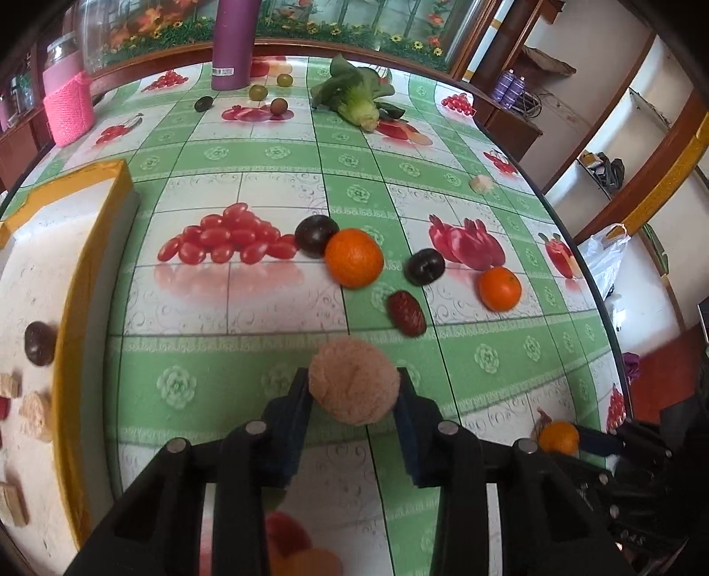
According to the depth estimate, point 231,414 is twelve centimetres from the camera.
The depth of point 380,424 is thirteen centimetres.
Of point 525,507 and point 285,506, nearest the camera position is point 525,507.
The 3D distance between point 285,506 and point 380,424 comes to seven centimetres.
